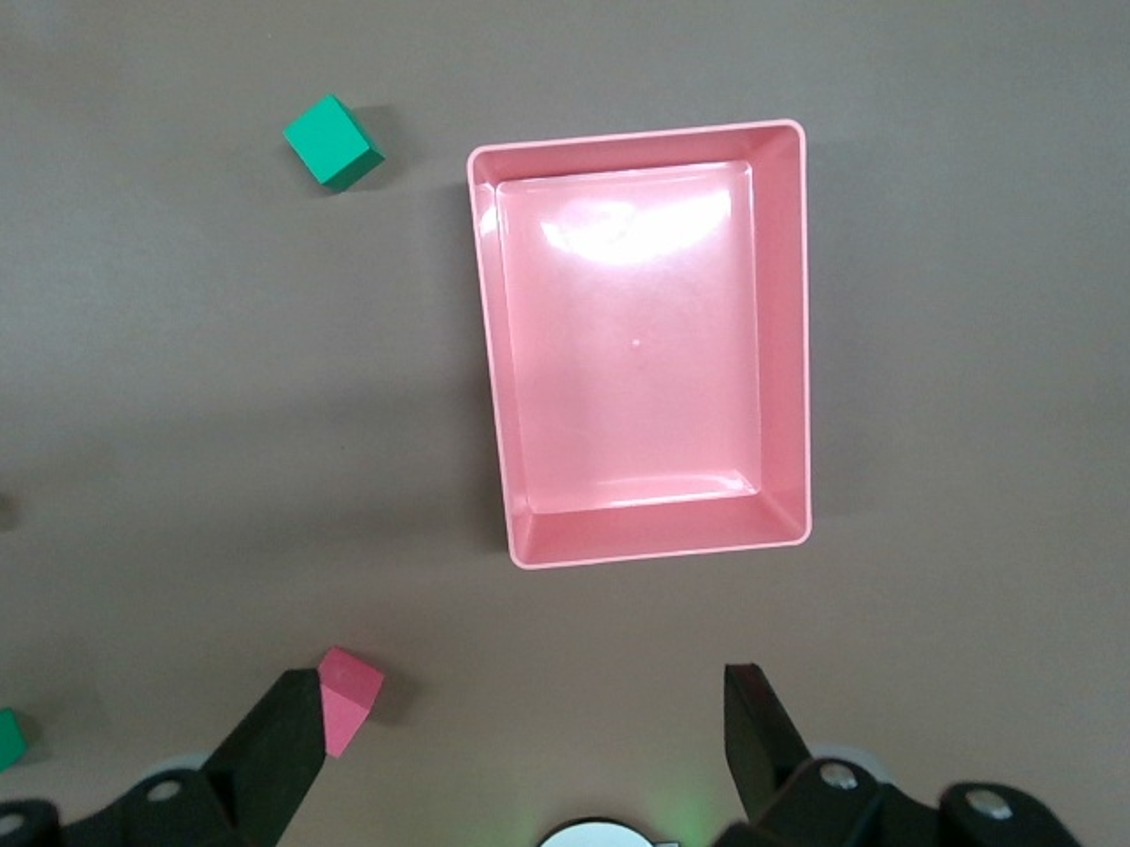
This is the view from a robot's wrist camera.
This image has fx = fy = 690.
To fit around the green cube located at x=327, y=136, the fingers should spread 5.1cm.
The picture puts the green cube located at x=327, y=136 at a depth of 52.2cm.
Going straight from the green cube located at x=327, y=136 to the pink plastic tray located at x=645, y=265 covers 27.5cm.
